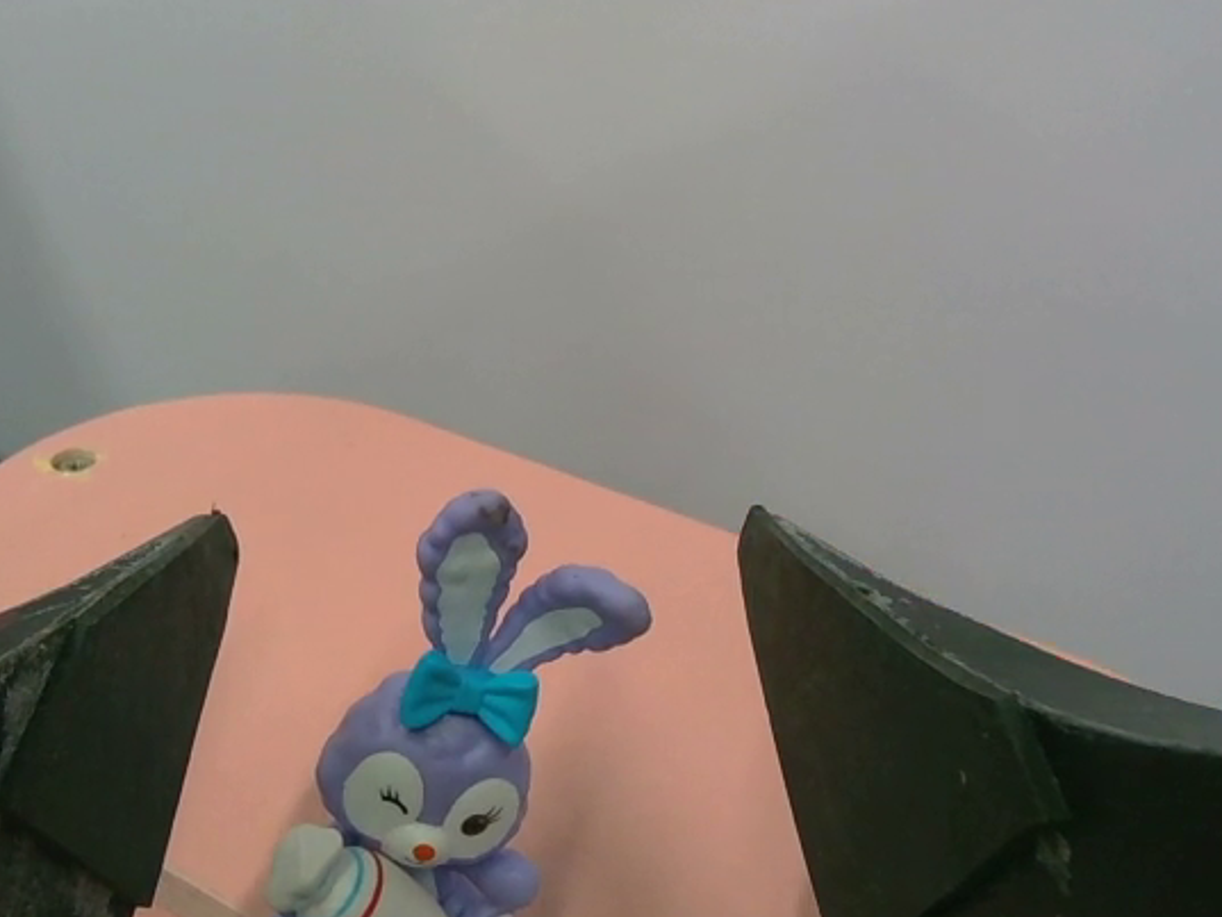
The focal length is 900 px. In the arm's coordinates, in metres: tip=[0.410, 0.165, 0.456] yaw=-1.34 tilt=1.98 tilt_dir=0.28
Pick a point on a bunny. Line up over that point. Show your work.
Bunny: at (426, 758)
Spot straight below the gripper: (437, 844)
Gap right in the image: about -0.006 m
Gap up in the image: about -0.023 m, after correcting for the viewing angle (in raw pixels, the point is above the landing spot)
Image right, in the arm's axes = (cos(yaw), sin(yaw)) = (cos(-1.34), sin(-1.34)) = (0.229, -0.973)
Image up, in the arm's axes = (-sin(yaw), cos(yaw)) = (0.973, 0.229)
Move = gap right * image right + gap up * image up = -0.006 * (0.229, -0.973) + (-0.023) * (0.973, 0.229) = (-0.024, 0.001) m
New position = tip + move = (0.410, 0.165) + (-0.024, 0.001) = (0.386, 0.166) m
Length of the move = sqrt((-0.024)^2 + 0.001^2) = 0.024 m
Lined up already (within 0.02 m)? 0.024 >= 0.02, so no
